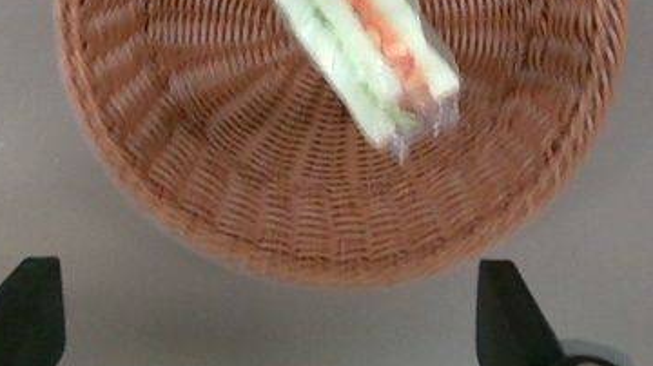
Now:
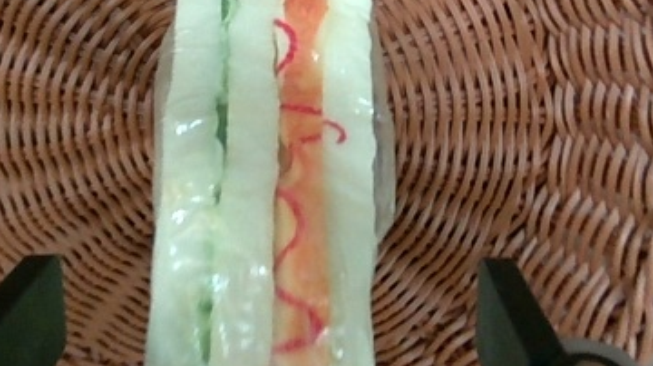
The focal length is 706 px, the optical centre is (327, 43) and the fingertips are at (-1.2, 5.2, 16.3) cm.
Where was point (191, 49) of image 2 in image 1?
out of view
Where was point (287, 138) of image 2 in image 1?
[353, 2]
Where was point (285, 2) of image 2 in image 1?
out of view
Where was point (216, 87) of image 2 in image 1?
[309, 5]
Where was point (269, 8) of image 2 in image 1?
out of view
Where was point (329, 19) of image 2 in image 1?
out of view
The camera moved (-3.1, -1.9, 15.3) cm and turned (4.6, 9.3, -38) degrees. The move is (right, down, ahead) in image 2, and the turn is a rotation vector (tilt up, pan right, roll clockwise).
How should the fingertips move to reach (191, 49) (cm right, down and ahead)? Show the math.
In image 1: out of view, so can't triangulate
Depth ≈ 16.3 cm
Right of the camera = (x - centre x) · depth / focal length = (191 - 327) · 16.3 / 706 = -3.1 cm
Down from the camera = (y - centre y) · depth / focal length = (49 - 43) · 16.3 / 706 = 0.1 cm
From the fingertips = (right, down, depth) - fingertips = (-3.1, 0.1, 16.3) - (-1.2, 5.2, 16.3) = (-1.9, -5.1, 0.0) cm
Between the fingers? no
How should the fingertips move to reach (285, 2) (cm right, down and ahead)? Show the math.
In image 1: out of view, so can't triangulate
Depth ≈ 16.6 cm
Right of the camera = (x - centre x) · depth / focal length = (285 - 327) · 16.6 / 706 = -1.0 cm
Down from the camera = (y - centre y) · depth / focal length = (2 - 43) · 16.6 / 706 = -1.0 cm
From the fingertips = (right, down, depth) - fingertips = (-1.0, -1.0, 16.6) - (-1.2, 5.2, 16.3) = (0.2, -6.2, 0.3) cm
Between the fingers? no
